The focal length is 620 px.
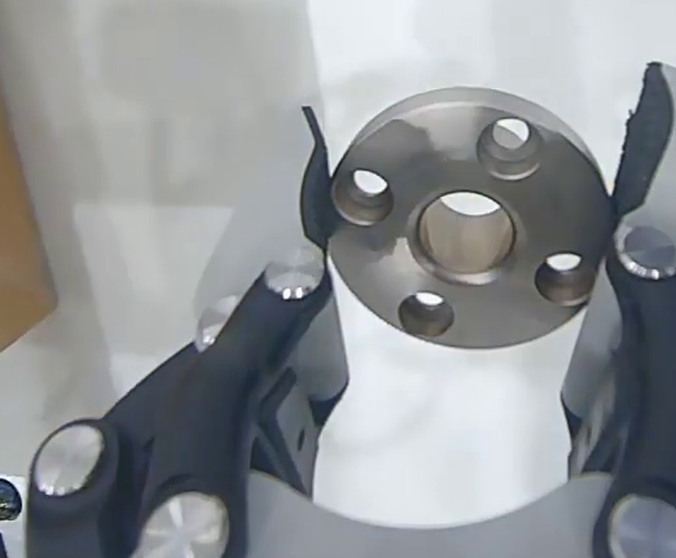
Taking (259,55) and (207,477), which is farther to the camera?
(259,55)

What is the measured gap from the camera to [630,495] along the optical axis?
0.207ft

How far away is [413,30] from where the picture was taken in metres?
0.195

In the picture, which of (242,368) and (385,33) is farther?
(385,33)

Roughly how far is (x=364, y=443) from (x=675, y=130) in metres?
0.219

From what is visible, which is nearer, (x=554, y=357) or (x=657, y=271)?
(x=657, y=271)

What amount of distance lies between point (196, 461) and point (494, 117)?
0.064 meters

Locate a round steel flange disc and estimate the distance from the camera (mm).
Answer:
(395, 259), 121 mm

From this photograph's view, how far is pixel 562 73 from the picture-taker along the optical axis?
18.3 centimetres

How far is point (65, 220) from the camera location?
0.284 metres

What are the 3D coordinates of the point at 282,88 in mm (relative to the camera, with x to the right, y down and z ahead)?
(-21, -67, 221)

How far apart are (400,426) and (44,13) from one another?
0.216 metres

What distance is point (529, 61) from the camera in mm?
186

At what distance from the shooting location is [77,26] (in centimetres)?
23.9

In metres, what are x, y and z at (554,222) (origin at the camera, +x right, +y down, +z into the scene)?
(0.038, -0.009, 0.106)

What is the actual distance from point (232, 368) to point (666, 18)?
161mm

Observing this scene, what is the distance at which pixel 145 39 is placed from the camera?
232 mm

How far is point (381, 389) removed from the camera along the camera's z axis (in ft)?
0.881
